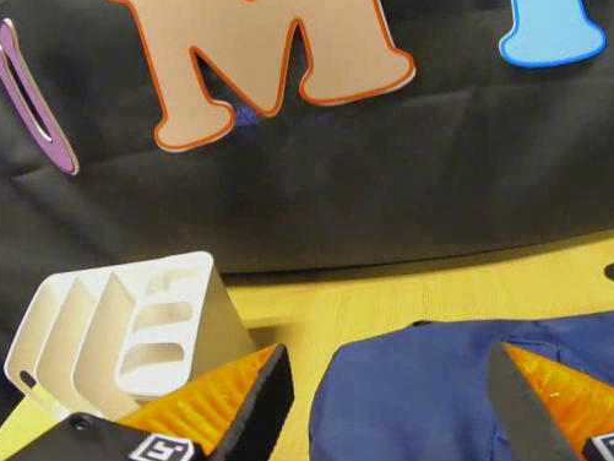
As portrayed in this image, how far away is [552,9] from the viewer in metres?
0.36

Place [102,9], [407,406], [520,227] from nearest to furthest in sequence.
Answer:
[407,406], [102,9], [520,227]

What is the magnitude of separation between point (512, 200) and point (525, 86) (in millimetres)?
196

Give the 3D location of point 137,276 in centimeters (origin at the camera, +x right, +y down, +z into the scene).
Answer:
(-25.3, 8.1, 54.2)

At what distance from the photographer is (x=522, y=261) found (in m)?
0.56

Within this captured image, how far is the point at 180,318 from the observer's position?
45.5 cm

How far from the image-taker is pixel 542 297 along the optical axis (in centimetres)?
47.5

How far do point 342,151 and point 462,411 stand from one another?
0.38 meters

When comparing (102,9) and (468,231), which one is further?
(468,231)

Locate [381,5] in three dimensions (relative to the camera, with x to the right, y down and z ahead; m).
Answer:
(0.078, -0.307, 0.396)

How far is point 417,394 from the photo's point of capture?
0.34m

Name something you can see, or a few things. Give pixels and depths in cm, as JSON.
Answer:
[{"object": "schoolbag", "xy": [455, 421], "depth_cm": 30.4}]

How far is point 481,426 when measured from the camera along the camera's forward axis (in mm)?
292

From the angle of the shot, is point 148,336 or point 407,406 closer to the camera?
point 407,406

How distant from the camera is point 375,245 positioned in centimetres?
60.6

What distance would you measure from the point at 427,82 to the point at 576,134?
24.1 cm

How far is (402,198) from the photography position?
0.55 meters

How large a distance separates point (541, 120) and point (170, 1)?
0.53 meters
